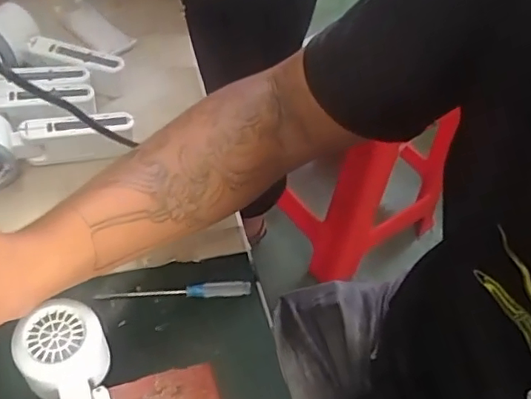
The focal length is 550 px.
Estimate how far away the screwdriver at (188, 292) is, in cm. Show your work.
Edges: (94, 299), (251, 288)
Real size across the view ≈ 13.0 cm
Apparent size = sqrt((251 - 94)^2 + (299 - 288)^2) = 157 px
Depth = focal length * real size / apparent size = 550 * 13.0 / 157 = 45.5 cm
